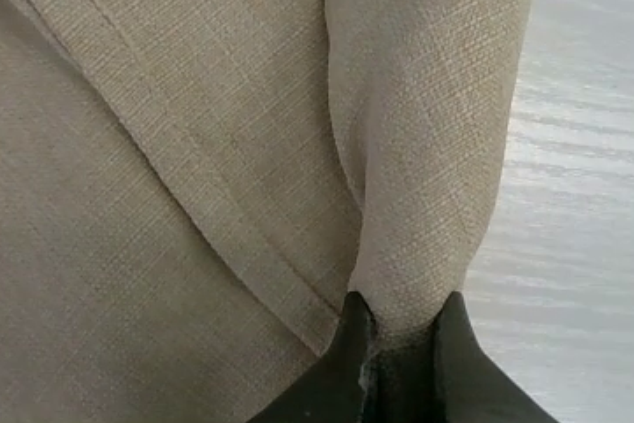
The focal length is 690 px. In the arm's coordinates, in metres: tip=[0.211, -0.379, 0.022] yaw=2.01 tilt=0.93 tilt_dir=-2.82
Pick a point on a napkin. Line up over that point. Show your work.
Napkin: pixel (90, 132)
Where the gripper would land: (407, 310)
Offset right in the picture: about -0.069 m
Offset up in the picture: about 0.039 m
Picture right, in the arm's axes = (cos(yaw), sin(yaw)) = (cos(2.01), sin(2.01)) = (-0.425, 0.905)
Picture up, in the arm's axes = (-sin(yaw), cos(yaw)) = (-0.905, -0.425)
Move = offset right * picture right + offset up * picture up = -0.069 * (-0.425, 0.905) + 0.039 * (-0.905, -0.425) = (-0.006, -0.079) m
Goal = tip + move = (0.211, -0.379) + (-0.006, -0.079) = (0.205, -0.458) m
Length of the move = sqrt((-0.006)^2 + (-0.079)^2) = 0.079 m
Lined up before the move (within 0.02 m)? 0.079 >= 0.02, so no
